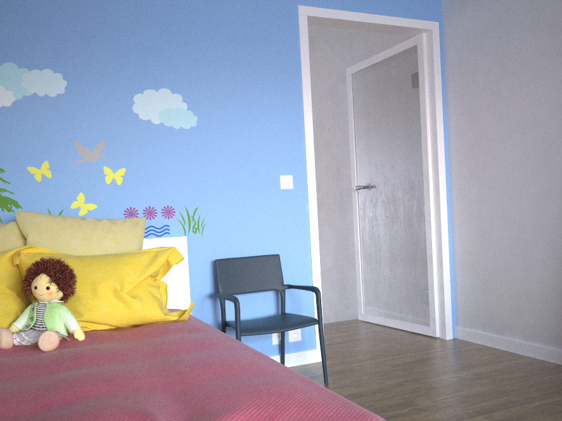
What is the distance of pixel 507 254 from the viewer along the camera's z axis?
3.32 meters

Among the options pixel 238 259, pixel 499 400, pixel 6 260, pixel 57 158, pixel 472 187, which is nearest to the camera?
pixel 6 260

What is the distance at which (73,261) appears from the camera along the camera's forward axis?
2.25 metres

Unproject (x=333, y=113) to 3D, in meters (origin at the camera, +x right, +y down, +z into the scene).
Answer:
(0.49, -0.90, 5.23)

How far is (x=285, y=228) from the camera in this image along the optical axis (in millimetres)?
3297

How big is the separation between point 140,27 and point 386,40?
6.93 feet

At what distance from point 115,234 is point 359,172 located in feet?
7.87

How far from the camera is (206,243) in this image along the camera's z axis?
10.2 ft

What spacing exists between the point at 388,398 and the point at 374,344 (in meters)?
1.14

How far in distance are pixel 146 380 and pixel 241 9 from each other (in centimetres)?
238

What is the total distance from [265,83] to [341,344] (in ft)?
5.85

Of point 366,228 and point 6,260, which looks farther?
point 366,228

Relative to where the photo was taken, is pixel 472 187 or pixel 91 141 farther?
pixel 472 187

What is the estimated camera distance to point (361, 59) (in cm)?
475

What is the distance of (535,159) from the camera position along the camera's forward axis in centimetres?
311

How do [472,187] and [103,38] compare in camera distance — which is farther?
[472,187]

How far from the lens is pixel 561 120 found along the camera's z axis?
2954 millimetres

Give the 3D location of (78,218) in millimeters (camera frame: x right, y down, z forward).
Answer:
(-938, 36, 2624)

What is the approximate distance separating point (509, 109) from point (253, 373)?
2503 mm

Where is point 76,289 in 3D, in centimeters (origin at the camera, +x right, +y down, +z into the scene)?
(-79, 31, 217)

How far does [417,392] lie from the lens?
2645 millimetres

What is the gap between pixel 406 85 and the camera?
3989mm

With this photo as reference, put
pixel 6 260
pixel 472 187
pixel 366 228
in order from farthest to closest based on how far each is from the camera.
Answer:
pixel 366 228
pixel 472 187
pixel 6 260
